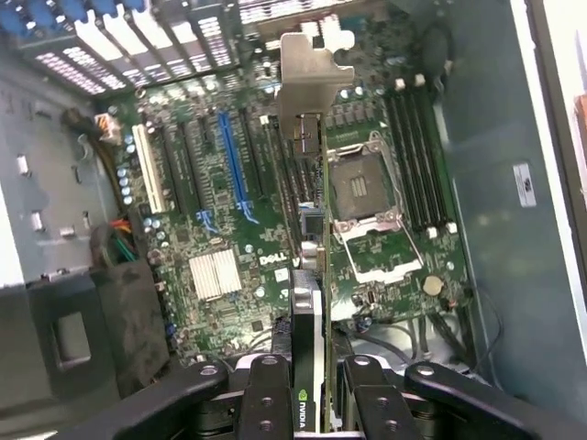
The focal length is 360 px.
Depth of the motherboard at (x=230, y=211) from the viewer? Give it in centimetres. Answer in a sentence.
The motherboard at (x=230, y=211) lies at roughly 36.0 centimetres from the camera.
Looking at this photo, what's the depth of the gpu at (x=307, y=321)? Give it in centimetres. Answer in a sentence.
Measured from the camera, the gpu at (x=307, y=321) is 13.3 centimetres away.
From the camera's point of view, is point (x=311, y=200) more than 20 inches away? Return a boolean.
False
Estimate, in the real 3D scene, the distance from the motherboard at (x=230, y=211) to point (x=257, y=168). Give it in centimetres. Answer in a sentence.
The real-world distance between the motherboard at (x=230, y=211) and point (x=257, y=168) is approximately 5.0 centimetres.
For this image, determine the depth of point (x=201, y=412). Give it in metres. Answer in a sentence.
From the viewpoint of this photo, point (x=201, y=412) is 0.092 metres away.
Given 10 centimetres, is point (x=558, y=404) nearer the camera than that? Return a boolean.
False
